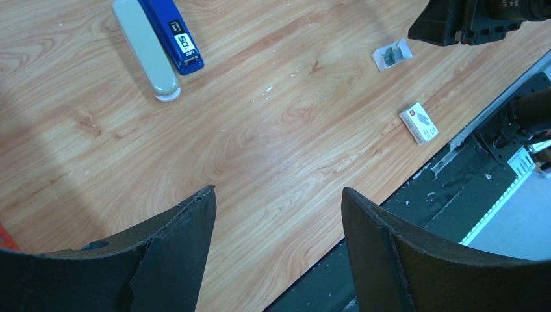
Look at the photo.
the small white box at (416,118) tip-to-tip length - 0.054 m
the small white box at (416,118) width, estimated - 0.033 m
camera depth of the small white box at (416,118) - 0.393 m
